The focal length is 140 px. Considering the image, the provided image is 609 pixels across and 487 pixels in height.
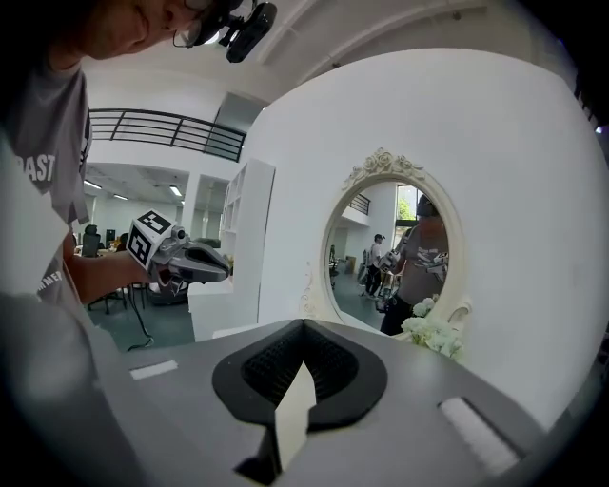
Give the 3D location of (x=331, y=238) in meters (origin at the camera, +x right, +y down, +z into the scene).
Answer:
(0.118, -0.026, 0.641)

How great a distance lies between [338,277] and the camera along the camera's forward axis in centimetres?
61.9

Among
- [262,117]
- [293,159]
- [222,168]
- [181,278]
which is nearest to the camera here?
[181,278]

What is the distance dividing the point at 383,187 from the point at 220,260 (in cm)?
54.9

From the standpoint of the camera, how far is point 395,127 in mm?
419

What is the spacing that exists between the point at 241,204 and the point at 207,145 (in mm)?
3149

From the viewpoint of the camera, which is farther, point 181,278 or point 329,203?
point 329,203

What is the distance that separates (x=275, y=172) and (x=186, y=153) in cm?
295.3

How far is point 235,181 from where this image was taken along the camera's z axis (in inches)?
60.94

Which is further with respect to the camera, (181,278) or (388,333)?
(388,333)

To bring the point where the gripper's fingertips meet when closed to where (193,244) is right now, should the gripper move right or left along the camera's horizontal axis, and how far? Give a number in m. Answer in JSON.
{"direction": "left", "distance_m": 0.217}

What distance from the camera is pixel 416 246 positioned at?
39.2 centimetres

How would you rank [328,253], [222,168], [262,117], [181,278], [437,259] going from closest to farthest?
[181,278] → [437,259] → [328,253] → [262,117] → [222,168]

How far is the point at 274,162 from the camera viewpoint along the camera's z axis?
1.30 meters

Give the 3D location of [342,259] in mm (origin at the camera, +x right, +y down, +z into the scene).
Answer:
(159, 66, 610)

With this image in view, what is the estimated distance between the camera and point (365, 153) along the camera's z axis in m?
0.52

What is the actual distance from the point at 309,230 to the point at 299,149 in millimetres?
652

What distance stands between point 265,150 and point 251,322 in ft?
6.56

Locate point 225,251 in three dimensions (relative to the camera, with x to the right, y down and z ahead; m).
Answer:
(-1.071, 0.101, 1.764)

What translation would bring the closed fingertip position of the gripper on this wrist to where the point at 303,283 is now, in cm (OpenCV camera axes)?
(-0.7, 17.5, 69.4)

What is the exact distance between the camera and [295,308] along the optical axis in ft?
2.77

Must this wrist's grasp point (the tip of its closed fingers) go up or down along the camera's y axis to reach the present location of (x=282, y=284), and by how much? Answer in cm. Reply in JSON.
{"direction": "down", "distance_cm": 24.0}

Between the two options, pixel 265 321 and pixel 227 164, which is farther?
pixel 227 164

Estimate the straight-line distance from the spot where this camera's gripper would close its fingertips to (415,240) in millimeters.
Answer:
467

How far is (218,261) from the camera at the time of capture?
24.4cm

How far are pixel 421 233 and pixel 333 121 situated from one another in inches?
30.99

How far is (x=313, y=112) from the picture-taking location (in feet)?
2.81
